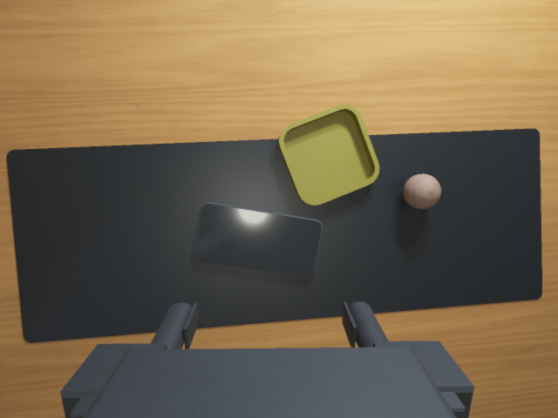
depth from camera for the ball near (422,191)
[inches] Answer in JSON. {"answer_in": 15.1}
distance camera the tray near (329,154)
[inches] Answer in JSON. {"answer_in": 16.2}
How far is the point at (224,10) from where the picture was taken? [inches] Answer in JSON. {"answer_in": 15.6}
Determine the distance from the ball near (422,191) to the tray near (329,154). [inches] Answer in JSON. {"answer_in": 4.6}
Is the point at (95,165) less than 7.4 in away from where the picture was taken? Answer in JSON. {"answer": false}
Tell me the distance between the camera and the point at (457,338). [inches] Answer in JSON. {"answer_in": 17.3}
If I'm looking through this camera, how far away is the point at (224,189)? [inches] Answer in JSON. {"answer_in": 15.9}
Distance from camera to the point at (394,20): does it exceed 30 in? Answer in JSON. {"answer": false}
